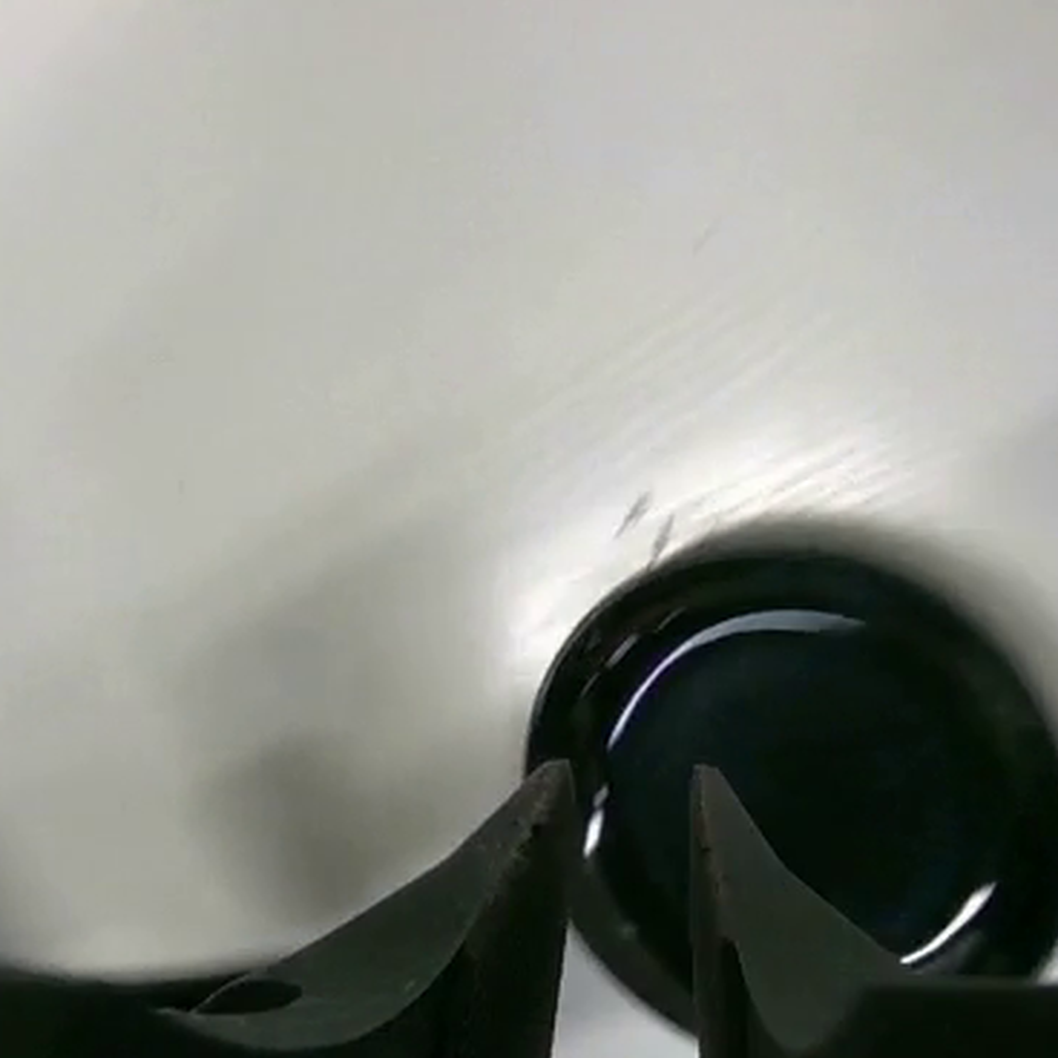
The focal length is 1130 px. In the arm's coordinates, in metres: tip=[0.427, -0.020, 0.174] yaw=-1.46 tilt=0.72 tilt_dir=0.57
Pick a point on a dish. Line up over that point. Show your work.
Dish: pixel (835, 754)
Spot straight below the gripper: (869, 591)
Offset right in the picture ≈ -0.007 m
Offset up in the picture ≈ -0.044 m
Picture right, in the arm's axes = (cos(yaw), sin(yaw)) = (cos(-1.46), sin(-1.46)) = (0.111, -0.994)
Picture up, in the arm's axes = (-sin(yaw), cos(yaw)) = (0.994, 0.111)
Move = offset right × picture right + offset up × picture up = -0.007 × (0.111, -0.994) + (-0.044) × (0.994, 0.111) = (-0.045, 0.002) m
New position = tip + move = (0.427, -0.020) + (-0.045, 0.002) = (0.382, -0.018) m
Distance to move = √((-0.045)² + 0.002²) = 0.045 m
Already lined up (within 0.02 m)? 0.045 ≥ 0.02, so no
